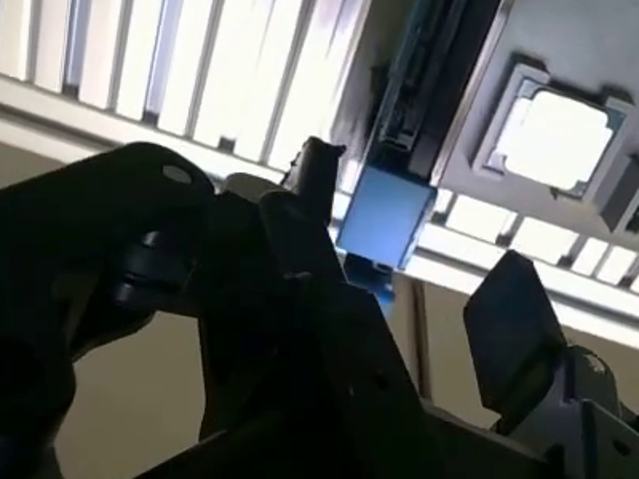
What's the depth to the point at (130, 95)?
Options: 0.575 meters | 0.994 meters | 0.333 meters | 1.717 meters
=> 0.333 meters
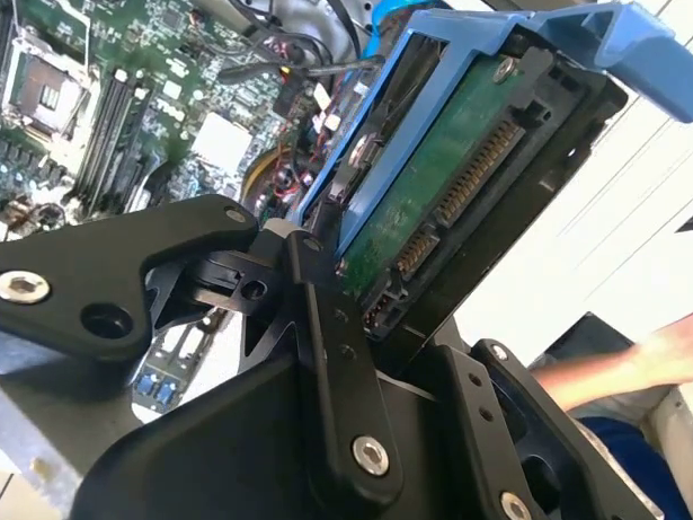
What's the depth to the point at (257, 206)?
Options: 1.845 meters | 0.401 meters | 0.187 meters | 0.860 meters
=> 0.401 meters
